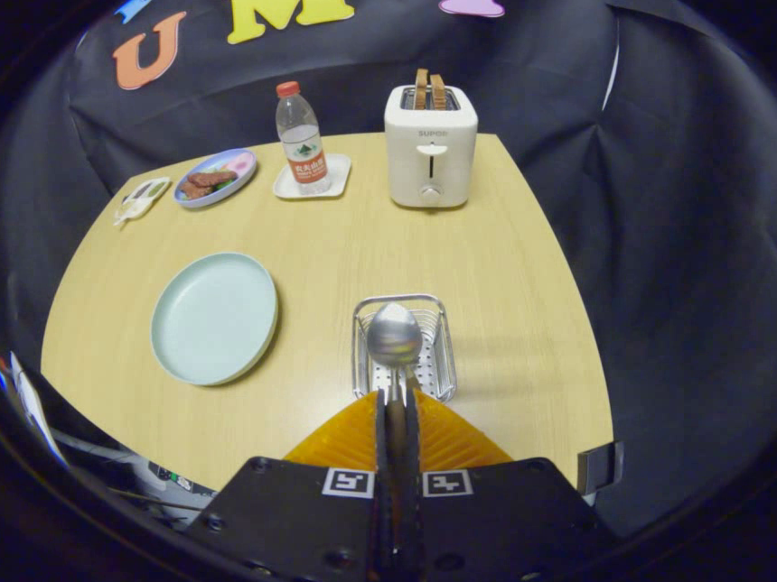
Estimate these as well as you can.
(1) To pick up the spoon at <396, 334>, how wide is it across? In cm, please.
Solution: approx. 3.7 centimetres
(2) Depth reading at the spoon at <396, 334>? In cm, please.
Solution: approx. 17.4 centimetres
